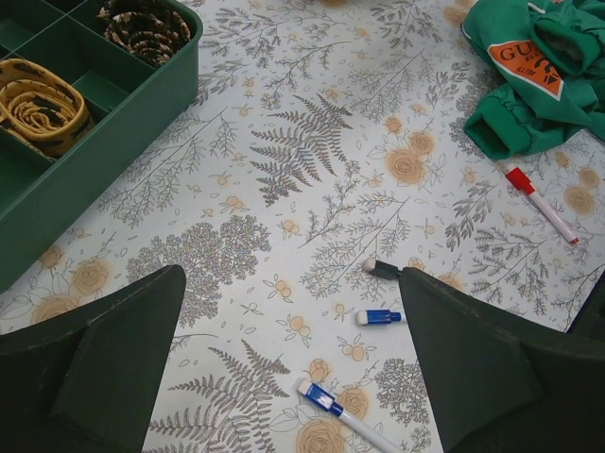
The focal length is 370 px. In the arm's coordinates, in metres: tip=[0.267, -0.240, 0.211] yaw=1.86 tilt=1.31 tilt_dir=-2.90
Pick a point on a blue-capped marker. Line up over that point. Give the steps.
Blue-capped marker: pixel (369, 316)
Going straight down, the gripper lands at: (254, 339)
Offset right in the picture: about 0.100 m
Offset up in the picture: about 0.021 m
Picture right, in the arm's axes = (cos(yaw), sin(yaw)) = (cos(1.86), sin(1.86)) = (-0.285, 0.958)
Picture up, in the arm's axes = (-sin(yaw), cos(yaw)) = (-0.958, -0.285)
Move = offset right * picture right + offset up * picture up = 0.100 * (-0.285, 0.958) + 0.021 * (-0.958, -0.285) = (-0.049, 0.090) m
Target = tip + move = (0.267, -0.240) + (-0.049, 0.090) = (0.218, -0.150) m
Length of the move = sqrt((-0.049)^2 + 0.090^2) = 0.102 m
Lined up already (within 0.02 m)? 0.102 >= 0.02, so no
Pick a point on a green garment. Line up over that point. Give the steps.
Green garment: pixel (505, 127)
Going straight down, the gripper lands at: (254, 339)
Offset right in the picture: about 0.269 m
Offset up in the picture: about 0.234 m
Picture right, in the arm's axes = (cos(yaw), sin(yaw)) = (cos(1.86), sin(1.86)) = (-0.285, 0.958)
Picture up, in the arm's axes = (-sin(yaw), cos(yaw)) = (-0.958, -0.285)
Move = offset right * picture right + offset up * picture up = 0.269 * (-0.285, 0.958) + 0.234 * (-0.958, -0.285) = (-0.301, 0.191) m
Target = tip + move = (0.267, -0.240) + (-0.301, 0.191) = (-0.034, -0.049) m
Length of the move = sqrt((-0.301)^2 + 0.191^2) = 0.356 m
Lined up already (within 0.02 m)? 0.356 >= 0.02, so no
